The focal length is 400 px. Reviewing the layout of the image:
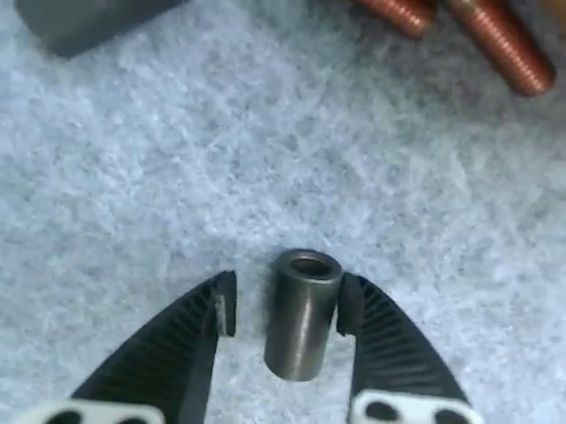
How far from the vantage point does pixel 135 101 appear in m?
0.097

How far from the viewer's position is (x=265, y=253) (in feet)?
0.365

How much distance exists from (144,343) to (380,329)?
0.054 m

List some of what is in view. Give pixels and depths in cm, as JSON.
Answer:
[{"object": "sleeve", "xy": [301, 331], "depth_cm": 10.9}]

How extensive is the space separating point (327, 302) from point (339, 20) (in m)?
0.069

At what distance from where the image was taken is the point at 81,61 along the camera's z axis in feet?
0.308

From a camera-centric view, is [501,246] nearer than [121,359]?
No

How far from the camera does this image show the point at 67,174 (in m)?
0.102

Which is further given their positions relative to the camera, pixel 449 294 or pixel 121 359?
pixel 449 294

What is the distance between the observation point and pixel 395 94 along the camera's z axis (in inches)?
3.85

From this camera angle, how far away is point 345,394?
0.131 metres

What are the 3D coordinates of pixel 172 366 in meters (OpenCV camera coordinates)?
(-0.022, 0.034, 0.085)

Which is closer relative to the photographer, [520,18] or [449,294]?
[520,18]

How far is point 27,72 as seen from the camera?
0.308 ft

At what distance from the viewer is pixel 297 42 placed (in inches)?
3.70

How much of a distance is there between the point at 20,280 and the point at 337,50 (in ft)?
0.341

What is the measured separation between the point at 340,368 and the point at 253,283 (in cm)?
4.1

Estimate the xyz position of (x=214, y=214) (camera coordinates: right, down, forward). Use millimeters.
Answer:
(-17, 2, 107)
